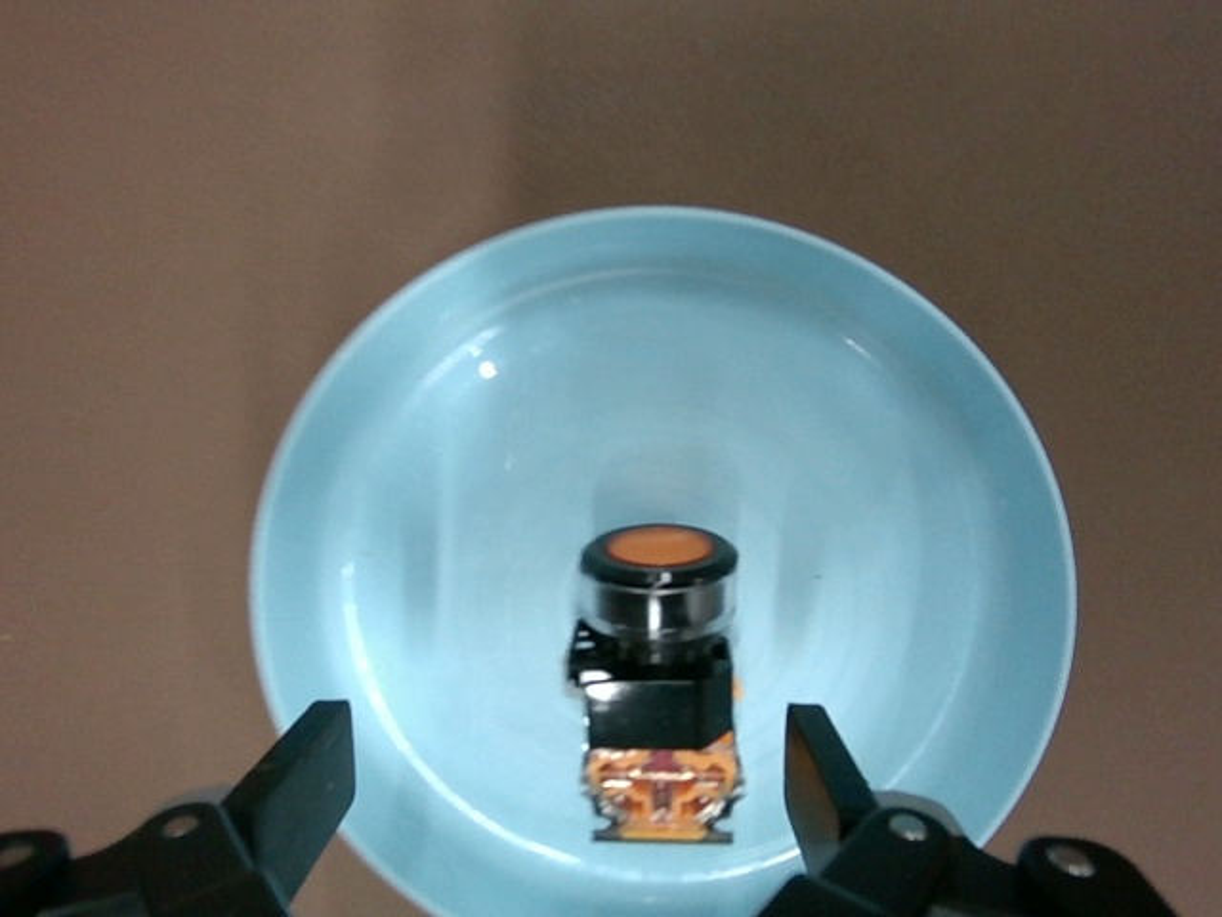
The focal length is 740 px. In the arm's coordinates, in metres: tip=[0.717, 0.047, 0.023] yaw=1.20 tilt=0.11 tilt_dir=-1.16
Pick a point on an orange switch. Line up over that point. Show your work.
Orange switch: pixel (657, 667)
Spot straight below the gripper: (581, 703)
Offset right in the picture ≈ 0.019 m
Offset up in the picture ≈ 0.019 m
Picture right, in the arm's axes = (cos(yaw), sin(yaw)) = (cos(1.20), sin(1.20)) = (0.362, 0.932)
Picture up, in the arm's axes = (-sin(yaw), cos(yaw)) = (-0.932, 0.362)
Move = offset right × picture right + offset up × picture up = 0.019 × (0.362, 0.932) + 0.019 × (-0.932, 0.362) = (-0.011, 0.025) m
New position = tip + move = (0.717, 0.047) + (-0.011, 0.025) = (0.706, 0.072) m
Length of the move = √((-0.011)² + 0.025²) = 0.027 m
Lined up already (within 0.02 m)? 0.027 ≥ 0.02, so no
